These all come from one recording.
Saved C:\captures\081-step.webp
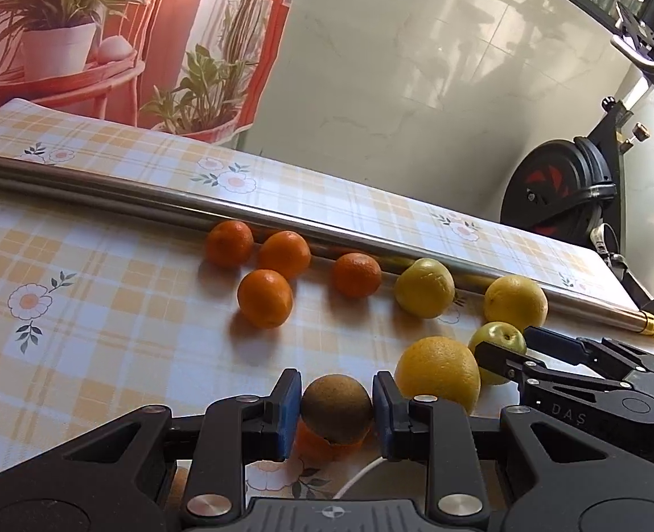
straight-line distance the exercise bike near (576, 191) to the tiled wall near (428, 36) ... 0.672m
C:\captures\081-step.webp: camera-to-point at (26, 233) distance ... 0.260m
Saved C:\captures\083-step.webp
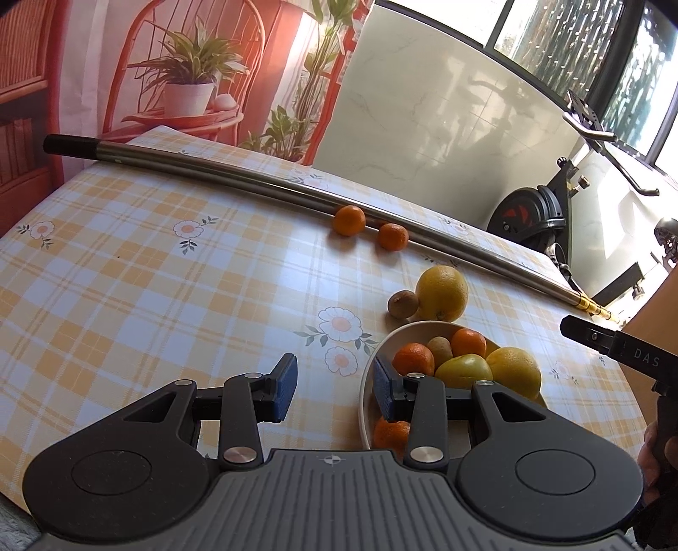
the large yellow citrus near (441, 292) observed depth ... 0.281m
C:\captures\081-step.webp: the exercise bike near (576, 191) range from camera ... 1.095m
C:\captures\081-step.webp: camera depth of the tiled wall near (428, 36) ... 1.215m
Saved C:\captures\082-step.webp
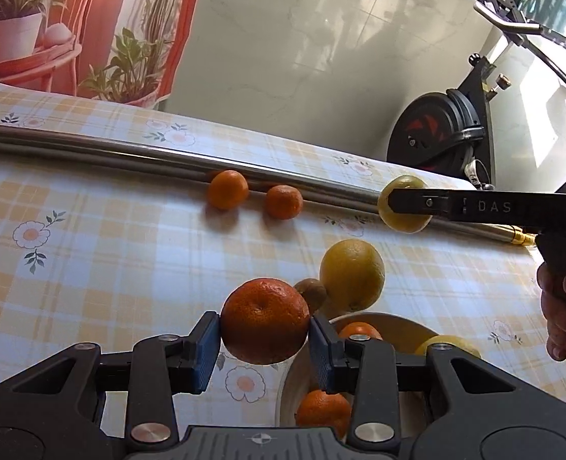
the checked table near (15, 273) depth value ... 0.218m
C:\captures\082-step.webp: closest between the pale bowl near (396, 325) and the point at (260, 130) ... the pale bowl near (396, 325)
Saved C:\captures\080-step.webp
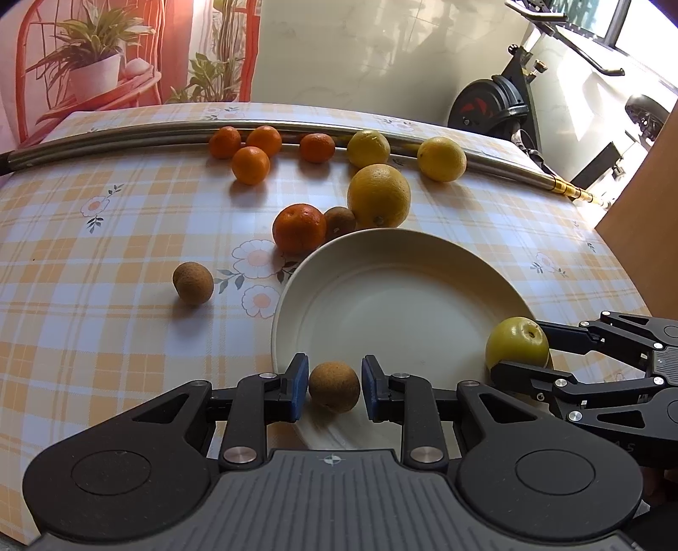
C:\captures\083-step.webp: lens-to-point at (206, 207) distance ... 0.329m
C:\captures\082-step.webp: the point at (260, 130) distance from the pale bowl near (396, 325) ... 1.361m
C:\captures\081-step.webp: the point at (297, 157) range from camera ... 1.439m
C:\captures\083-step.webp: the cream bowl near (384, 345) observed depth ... 0.228m
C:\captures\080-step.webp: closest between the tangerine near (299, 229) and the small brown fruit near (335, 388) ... the small brown fruit
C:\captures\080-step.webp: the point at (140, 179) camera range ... 0.261m
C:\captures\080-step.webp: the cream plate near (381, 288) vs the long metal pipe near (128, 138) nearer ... the cream plate
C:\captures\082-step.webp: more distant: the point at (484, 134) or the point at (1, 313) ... the point at (484, 134)
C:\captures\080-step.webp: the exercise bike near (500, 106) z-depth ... 0.975m
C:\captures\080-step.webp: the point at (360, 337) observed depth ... 0.200m
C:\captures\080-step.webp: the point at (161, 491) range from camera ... 0.044m
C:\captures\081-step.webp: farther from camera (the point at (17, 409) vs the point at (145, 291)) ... the point at (145, 291)
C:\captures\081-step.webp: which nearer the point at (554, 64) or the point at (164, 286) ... the point at (164, 286)
